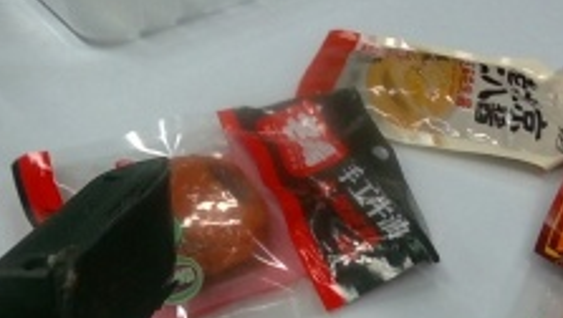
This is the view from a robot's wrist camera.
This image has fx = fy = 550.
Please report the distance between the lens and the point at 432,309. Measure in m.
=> 0.204 m
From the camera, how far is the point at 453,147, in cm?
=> 26.1 cm
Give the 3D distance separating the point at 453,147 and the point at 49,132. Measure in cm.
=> 19.5 cm
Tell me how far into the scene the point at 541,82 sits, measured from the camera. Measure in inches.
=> 11.6 in
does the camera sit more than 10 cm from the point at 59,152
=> yes
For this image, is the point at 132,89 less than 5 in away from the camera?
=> no
